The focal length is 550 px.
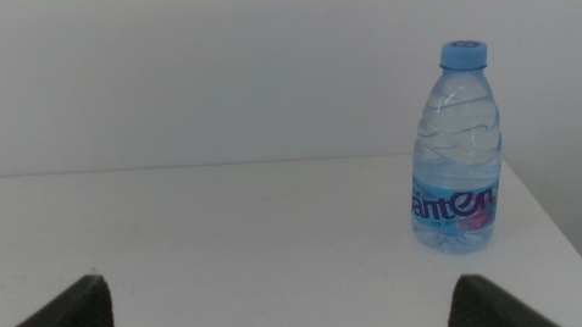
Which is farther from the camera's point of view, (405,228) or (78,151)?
(78,151)

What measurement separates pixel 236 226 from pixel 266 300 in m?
0.116

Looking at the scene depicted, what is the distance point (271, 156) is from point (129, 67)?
18.7 centimetres

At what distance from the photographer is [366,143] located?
0.634 metres

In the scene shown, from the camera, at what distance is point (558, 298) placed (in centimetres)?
40.5

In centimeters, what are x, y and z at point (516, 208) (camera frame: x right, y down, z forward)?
(20.5, 4.1, 52.4)

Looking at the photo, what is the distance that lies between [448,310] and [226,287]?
16.3 cm

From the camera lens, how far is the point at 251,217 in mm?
528

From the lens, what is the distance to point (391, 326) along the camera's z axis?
1.255 feet

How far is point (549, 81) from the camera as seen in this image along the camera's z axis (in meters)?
0.608

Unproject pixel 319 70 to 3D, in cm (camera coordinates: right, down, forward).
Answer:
(3.0, -10.0, 59.6)

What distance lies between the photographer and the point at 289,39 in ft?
1.904

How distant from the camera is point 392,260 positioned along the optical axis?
45.4cm

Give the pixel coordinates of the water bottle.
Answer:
[455, 151]

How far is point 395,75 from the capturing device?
0.600m

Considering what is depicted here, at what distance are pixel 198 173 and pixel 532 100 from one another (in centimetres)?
37.1

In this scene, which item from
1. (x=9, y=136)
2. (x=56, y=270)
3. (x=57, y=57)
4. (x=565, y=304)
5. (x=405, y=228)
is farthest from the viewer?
(x=9, y=136)

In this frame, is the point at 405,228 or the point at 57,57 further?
the point at 57,57
